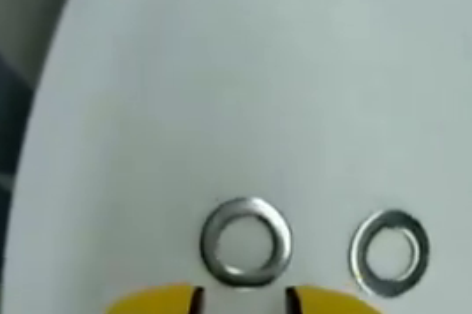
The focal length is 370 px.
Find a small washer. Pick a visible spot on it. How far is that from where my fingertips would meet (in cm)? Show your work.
Where the fingertips would meet: pixel (242, 294), depth ~ 12.5 cm
Small washer: pixel (236, 209), depth ~ 14.3 cm
Ahead = object depth - fingertip depth = 14.3 - 12.5 = 1.8 cm
Right of the fingertips ~ -0.2 cm
Down from the fingertips ~ -2.9 cm
Total distance = sqrt(ahead**2 + right**2 + down**2) = sqrt(1.8**2 + (-0.2)**2 + (-2.9)**2) = 3.4 cm
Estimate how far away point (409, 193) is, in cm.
14.3
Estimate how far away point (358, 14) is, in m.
0.169
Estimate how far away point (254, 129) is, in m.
0.153
